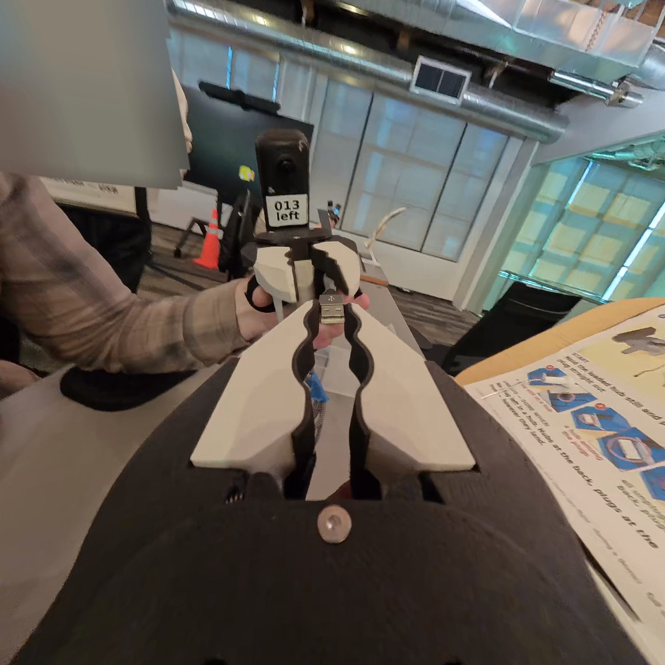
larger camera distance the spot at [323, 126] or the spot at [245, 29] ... the spot at [323, 126]
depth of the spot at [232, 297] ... 0.34 m
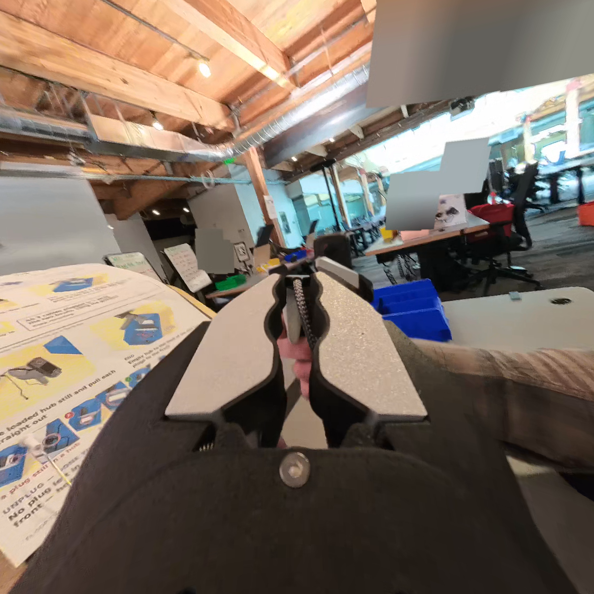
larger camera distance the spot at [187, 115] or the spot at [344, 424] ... the spot at [187, 115]
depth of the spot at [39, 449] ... 0.21 m
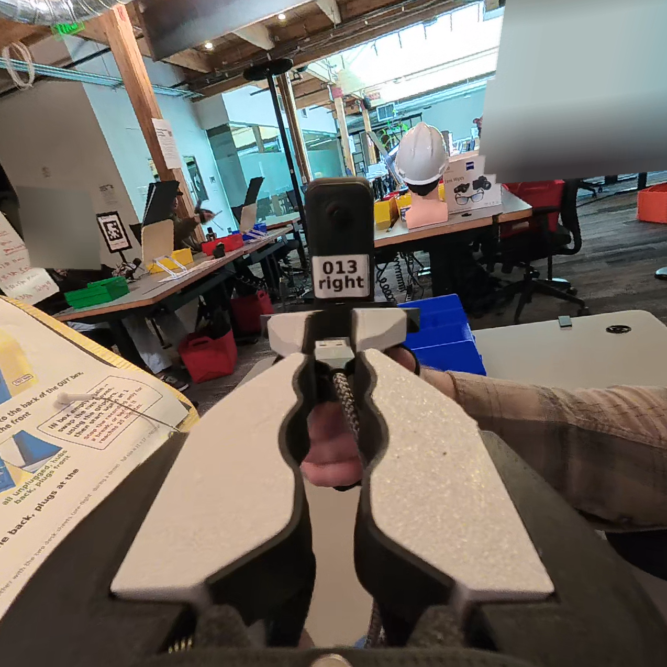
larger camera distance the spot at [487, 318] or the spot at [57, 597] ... the spot at [487, 318]
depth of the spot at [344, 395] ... 0.14 m
